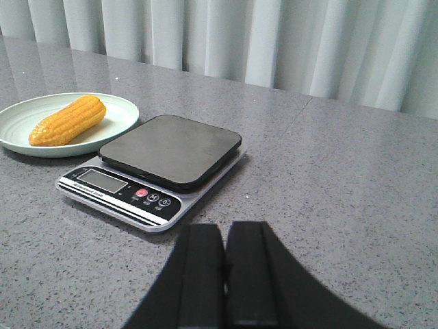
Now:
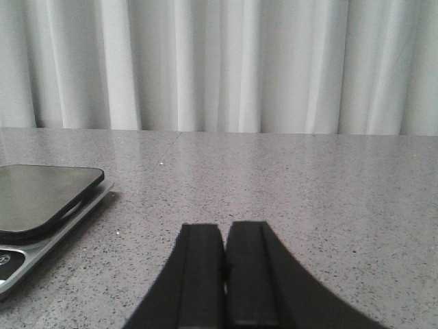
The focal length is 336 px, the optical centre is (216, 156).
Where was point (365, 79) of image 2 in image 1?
out of view
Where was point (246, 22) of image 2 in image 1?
out of view
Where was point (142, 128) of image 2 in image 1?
[273, 85]
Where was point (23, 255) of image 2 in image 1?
[179, 202]
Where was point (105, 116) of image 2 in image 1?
[241, 68]
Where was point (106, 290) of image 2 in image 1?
hidden
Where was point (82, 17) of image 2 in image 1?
out of view
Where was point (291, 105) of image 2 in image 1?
out of view
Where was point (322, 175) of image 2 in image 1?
out of view
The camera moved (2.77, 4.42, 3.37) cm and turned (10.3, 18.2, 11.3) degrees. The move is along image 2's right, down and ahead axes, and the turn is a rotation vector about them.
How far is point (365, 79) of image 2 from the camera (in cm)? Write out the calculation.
Match in image 1: out of view, so can't triangulate
Depth by eye ≈ 67.8 cm
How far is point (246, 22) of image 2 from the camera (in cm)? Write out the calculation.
Match in image 1: out of view, so can't triangulate
Depth by eye ≈ 65.4 cm
